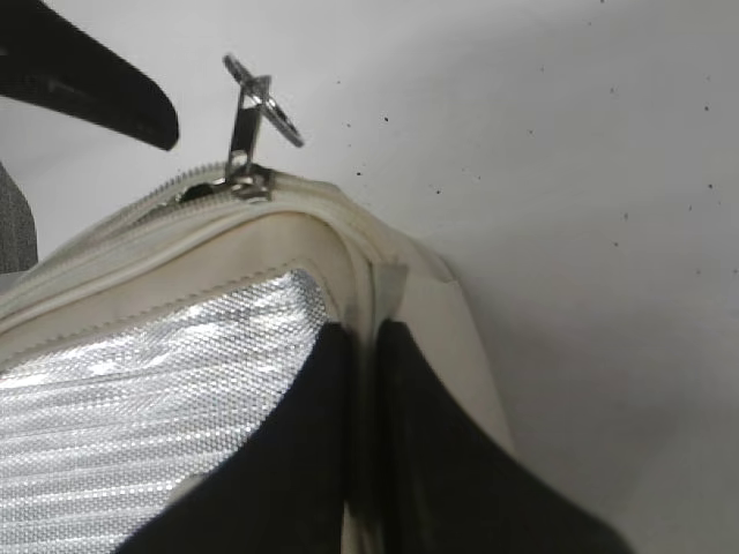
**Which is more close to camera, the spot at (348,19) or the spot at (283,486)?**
The closer one is the spot at (283,486).

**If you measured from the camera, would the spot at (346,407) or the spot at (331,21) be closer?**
Should be the spot at (346,407).

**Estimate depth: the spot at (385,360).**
4.0 in, roughly.

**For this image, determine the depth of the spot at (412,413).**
3.3 in, roughly.

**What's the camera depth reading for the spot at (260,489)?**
Maybe 2.6 in.

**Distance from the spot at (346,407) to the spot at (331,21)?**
They're about 7.6 in apart.

